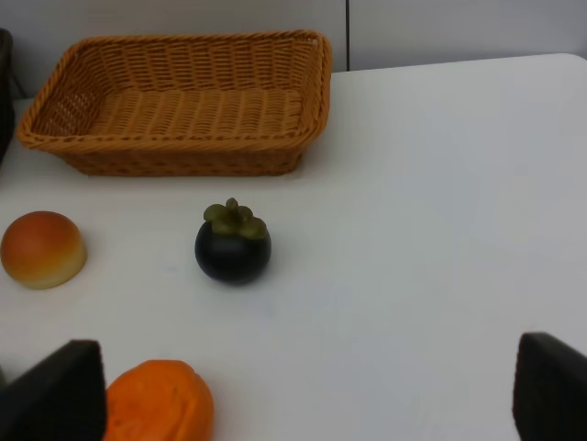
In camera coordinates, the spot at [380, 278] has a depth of 45.4cm.
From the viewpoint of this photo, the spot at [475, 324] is 41.7cm away.
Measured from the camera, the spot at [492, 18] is 66.3cm away.
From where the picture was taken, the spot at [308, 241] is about 48.9cm away.
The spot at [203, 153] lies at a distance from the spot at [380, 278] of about 20.1cm.
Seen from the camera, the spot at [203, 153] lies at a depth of 51.6cm.
